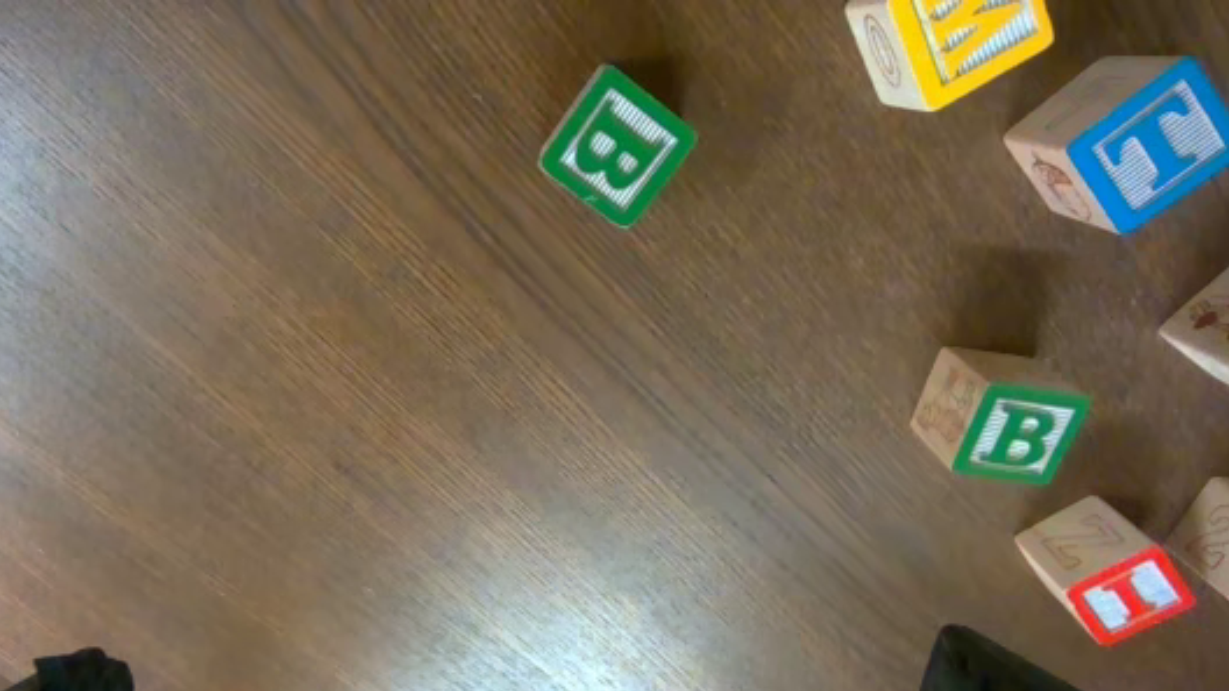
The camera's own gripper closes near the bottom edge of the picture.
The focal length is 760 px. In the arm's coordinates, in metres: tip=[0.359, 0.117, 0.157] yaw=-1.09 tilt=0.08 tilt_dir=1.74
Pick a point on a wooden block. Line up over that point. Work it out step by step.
Wooden block: pixel (1104, 568)
Going straight down, the gripper lands at: (542, 313)
Gap right in the picture ≈ 0.180 m
Gap up in the picture ≈ -0.068 m
Picture right, in the arm's axes = (cos(yaw), sin(yaw)) = (cos(-1.09), sin(-1.09)) = (0.462, -0.887)
Picture up, in the arm's axes = (-sin(yaw), cos(yaw)) = (0.887, 0.462)
Move = gap right × picture right + gap up × picture up = 0.180 × (0.462, -0.887) + (-0.068) × (0.887, 0.462) = (0.023, -0.191) m
Goal = tip + move = (0.359, 0.117) + (0.023, -0.191) = (0.382, -0.074) m
Length of the move = √(0.023² + (-0.191)²) = 0.192 m
Lined up to begin with (within 0.02 m)? 0.192 ≥ 0.02, so no
